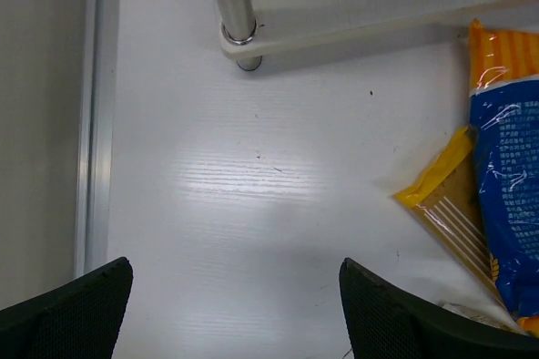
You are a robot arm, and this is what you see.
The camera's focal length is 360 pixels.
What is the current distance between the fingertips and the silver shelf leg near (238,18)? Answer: approximately 20.1 centimeters
